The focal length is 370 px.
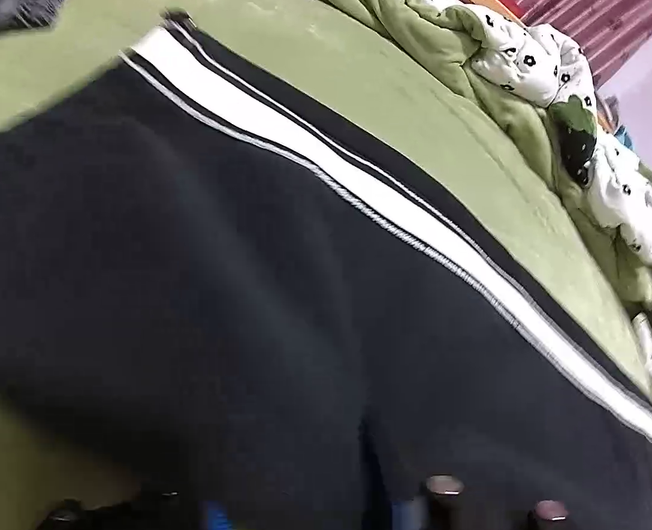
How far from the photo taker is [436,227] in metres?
0.23

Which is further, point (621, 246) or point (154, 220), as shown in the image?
point (621, 246)

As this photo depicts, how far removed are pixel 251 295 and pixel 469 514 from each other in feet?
0.30

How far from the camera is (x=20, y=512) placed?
0.181ft

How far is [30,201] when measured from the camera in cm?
9.4

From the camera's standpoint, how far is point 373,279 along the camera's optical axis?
0.17 m

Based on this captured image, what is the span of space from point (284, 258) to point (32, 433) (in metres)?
0.11

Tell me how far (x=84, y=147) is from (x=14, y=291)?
6.5 centimetres

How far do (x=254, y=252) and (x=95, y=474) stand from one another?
3.66 inches

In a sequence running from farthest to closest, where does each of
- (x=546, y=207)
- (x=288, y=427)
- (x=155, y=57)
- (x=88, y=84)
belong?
(x=546, y=207)
(x=155, y=57)
(x=88, y=84)
(x=288, y=427)

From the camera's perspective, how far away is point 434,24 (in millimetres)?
577

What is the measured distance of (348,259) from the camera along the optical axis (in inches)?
6.48

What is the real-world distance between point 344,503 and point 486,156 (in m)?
0.51

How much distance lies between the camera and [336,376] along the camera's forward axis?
12.4 cm

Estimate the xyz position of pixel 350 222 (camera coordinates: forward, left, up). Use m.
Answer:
(0.179, -0.012, 0.021)

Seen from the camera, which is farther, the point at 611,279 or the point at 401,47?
the point at 611,279

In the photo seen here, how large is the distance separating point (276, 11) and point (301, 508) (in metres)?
0.52

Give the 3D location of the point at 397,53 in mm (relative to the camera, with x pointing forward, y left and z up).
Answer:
(575, -129, 383)

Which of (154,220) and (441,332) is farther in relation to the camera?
(441,332)

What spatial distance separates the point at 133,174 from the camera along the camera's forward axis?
120mm

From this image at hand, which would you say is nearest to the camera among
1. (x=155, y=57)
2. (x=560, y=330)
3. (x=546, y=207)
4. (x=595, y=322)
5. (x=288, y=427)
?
(x=288, y=427)

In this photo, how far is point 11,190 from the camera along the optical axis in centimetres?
9.1

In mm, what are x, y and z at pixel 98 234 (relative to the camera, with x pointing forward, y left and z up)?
(102, 72, 12)
